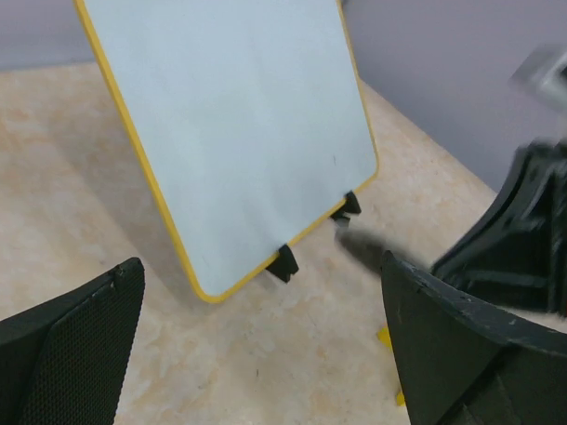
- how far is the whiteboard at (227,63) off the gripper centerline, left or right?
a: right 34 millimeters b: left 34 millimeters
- b
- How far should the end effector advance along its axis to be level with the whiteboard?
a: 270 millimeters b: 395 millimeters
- a
